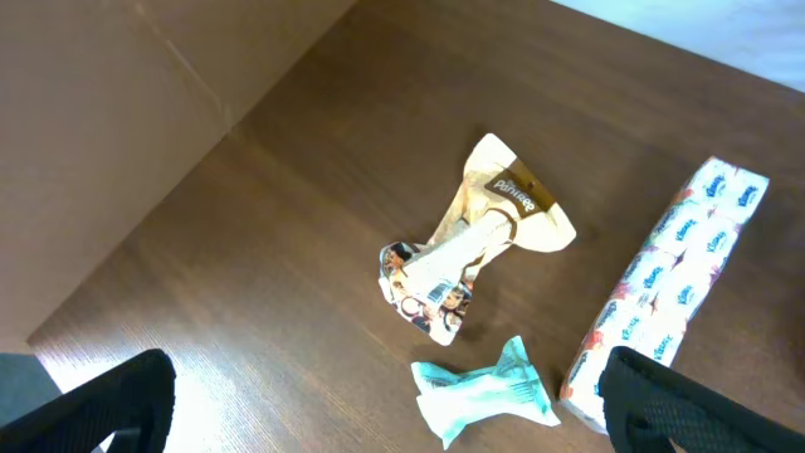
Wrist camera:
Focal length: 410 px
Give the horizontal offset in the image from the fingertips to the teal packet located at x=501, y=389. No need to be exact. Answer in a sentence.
I need to move sideways to line up with the teal packet located at x=501, y=389, and the move is 87mm right.
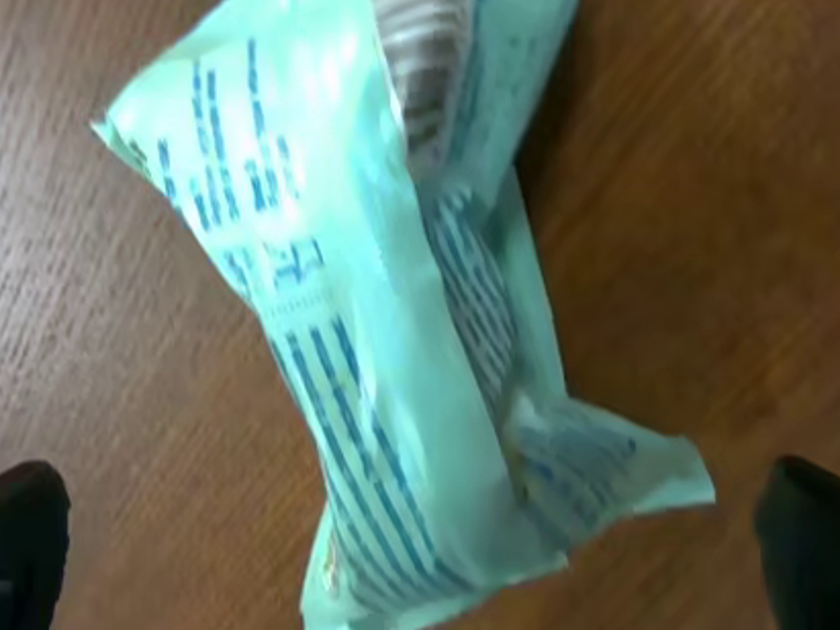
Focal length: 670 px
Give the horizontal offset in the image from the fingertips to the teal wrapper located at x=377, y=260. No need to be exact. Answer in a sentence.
I need to move sideways to line up with the teal wrapper located at x=377, y=260, and the move is 6mm left.
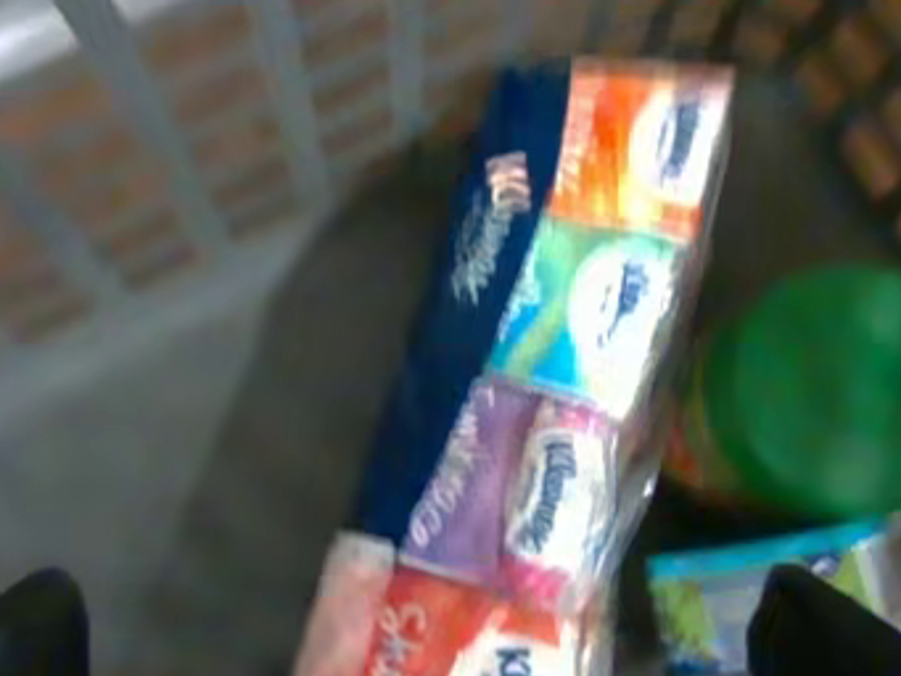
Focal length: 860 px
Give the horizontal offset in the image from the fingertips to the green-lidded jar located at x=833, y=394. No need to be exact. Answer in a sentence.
I need to move sideways to line up with the green-lidded jar located at x=833, y=394, and the move is 99mm right.
